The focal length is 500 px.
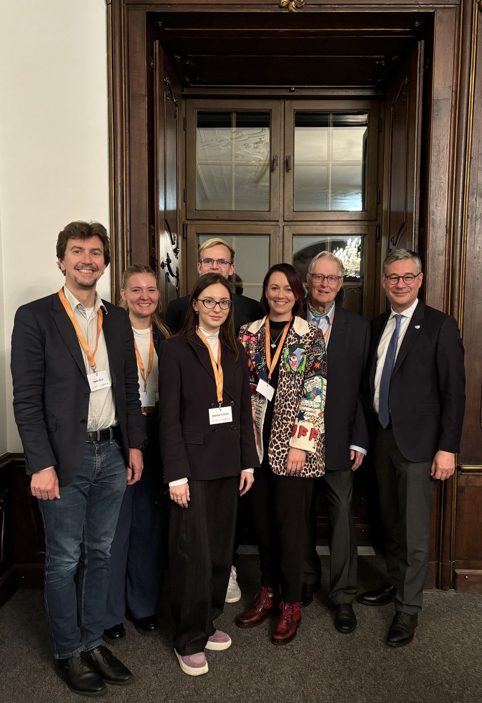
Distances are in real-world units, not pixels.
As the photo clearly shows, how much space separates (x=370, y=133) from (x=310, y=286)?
183 cm

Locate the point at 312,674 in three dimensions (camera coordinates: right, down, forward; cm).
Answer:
(31, 139, 217)

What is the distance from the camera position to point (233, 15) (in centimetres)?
283

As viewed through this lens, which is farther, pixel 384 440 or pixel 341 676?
pixel 384 440

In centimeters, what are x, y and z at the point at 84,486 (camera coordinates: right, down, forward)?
(-64, 55, 205)

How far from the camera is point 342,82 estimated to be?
3615mm

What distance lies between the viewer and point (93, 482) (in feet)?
6.87

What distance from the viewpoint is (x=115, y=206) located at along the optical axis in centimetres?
283

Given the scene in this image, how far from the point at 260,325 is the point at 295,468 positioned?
69 cm

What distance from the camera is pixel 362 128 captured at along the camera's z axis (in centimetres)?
384

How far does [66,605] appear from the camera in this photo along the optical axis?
2.01 m

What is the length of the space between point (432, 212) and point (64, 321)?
83.8 inches

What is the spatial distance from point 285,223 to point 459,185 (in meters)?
1.37

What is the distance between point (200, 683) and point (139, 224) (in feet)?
7.55

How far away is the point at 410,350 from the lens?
8.21 feet

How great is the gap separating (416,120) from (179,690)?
125 inches

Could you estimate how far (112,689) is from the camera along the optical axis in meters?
2.08

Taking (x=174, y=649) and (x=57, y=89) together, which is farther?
(x=57, y=89)

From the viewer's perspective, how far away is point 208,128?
3.84 meters

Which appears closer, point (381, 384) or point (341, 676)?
point (341, 676)

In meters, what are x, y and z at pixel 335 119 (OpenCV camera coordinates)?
(0.72, -1.77, 3.85)
